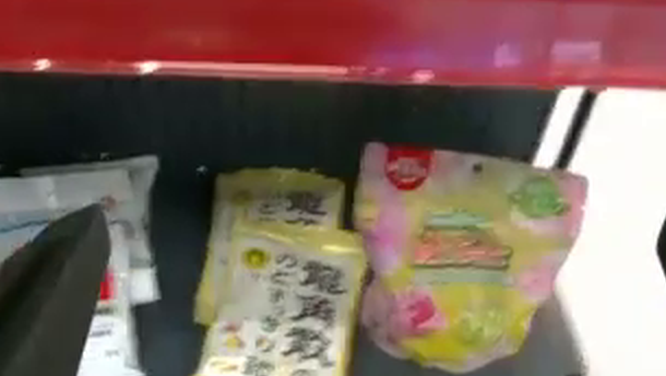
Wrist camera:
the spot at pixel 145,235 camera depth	70.5 cm.
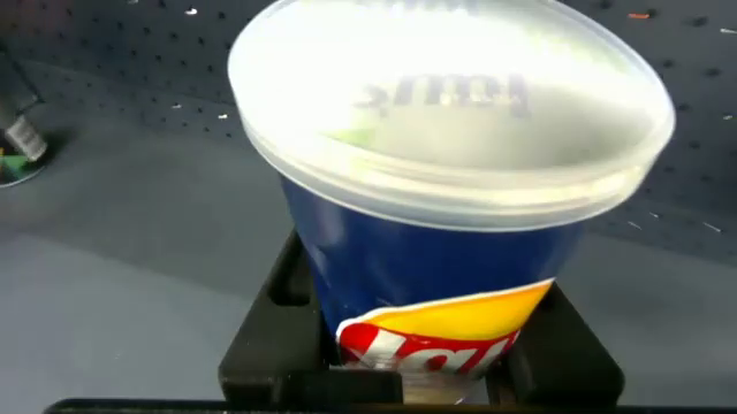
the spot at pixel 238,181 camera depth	37.2 cm.
